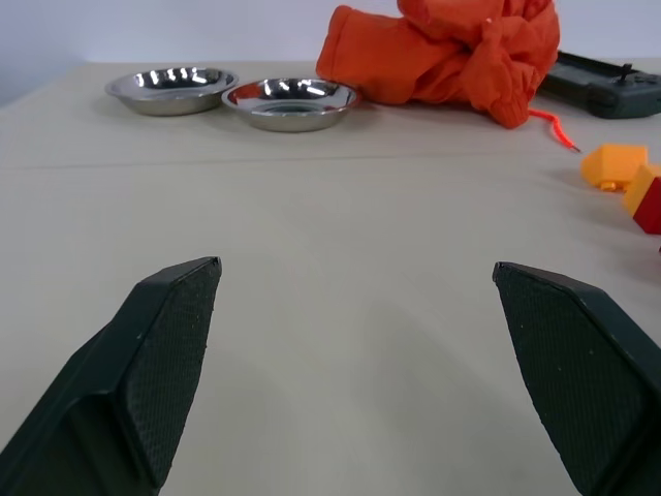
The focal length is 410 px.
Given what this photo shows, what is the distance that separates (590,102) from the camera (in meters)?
0.45

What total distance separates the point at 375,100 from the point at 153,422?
0.47 m

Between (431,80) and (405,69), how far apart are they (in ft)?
0.10

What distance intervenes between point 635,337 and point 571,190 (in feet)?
0.96

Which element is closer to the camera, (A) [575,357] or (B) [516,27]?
(A) [575,357]

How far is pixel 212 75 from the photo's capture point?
0.52 meters

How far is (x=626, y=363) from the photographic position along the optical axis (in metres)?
0.06

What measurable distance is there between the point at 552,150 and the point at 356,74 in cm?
22.0

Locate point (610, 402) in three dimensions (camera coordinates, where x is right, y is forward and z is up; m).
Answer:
(0.043, 0.062, -0.024)

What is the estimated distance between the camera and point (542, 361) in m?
0.08

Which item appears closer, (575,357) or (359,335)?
(575,357)

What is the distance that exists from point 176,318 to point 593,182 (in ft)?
1.07

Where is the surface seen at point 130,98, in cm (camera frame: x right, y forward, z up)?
(-21.3, 42.9, 16.1)

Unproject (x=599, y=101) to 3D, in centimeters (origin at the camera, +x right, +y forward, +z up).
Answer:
(29.2, 43.8, 16.1)

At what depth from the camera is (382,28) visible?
1.400ft

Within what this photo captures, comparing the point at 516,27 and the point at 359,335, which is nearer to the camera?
the point at 359,335

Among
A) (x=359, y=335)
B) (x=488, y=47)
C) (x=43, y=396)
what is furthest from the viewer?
(x=488, y=47)

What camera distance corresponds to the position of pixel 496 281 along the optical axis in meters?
0.10

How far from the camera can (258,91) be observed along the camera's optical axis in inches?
18.82

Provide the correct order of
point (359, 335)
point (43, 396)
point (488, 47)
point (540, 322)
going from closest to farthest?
point (43, 396) < point (540, 322) < point (359, 335) < point (488, 47)

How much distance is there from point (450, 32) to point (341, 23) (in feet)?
0.40

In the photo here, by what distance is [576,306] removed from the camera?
2.82 inches

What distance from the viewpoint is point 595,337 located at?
2.62 inches
